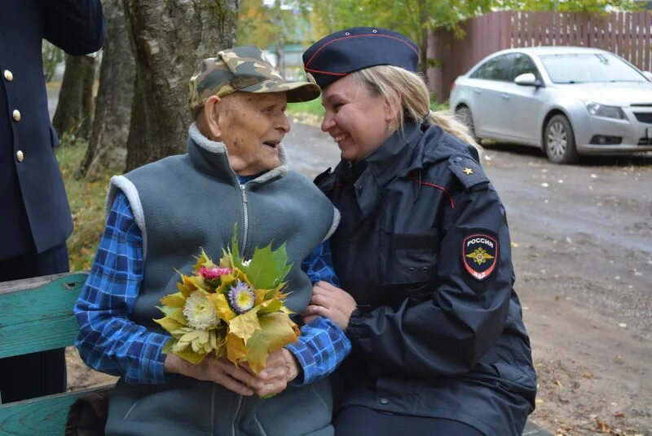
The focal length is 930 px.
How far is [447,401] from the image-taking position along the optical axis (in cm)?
275

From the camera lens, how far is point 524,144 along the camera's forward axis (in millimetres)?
14422

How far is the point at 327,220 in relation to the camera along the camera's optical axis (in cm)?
288

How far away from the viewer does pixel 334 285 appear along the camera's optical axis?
2.93 metres

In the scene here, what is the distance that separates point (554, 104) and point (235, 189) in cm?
1105

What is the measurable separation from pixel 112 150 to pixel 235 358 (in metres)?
8.07

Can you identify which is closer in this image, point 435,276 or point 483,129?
point 435,276

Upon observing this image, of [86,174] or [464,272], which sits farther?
[86,174]

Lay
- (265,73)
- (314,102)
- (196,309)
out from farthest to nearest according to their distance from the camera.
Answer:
1. (314,102)
2. (265,73)
3. (196,309)

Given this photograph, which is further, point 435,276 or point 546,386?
point 546,386

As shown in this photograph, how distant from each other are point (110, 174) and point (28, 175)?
21.9ft

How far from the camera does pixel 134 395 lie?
2.63m

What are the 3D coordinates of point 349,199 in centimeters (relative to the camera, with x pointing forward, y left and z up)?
(302, -8, 6)

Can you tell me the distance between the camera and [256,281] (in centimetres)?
232

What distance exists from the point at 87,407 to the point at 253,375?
0.65m

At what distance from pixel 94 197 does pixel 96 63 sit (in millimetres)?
7791

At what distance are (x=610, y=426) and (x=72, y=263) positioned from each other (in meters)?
3.98

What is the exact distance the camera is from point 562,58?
14234mm

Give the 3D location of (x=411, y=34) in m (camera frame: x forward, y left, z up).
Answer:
(20.91, -1.91, 4.10)

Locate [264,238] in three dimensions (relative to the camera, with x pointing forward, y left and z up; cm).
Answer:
(270, 18, -6)

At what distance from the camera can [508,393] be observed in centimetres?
280

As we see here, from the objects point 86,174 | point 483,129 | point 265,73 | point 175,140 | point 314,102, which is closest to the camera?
point 265,73

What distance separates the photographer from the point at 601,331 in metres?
6.24
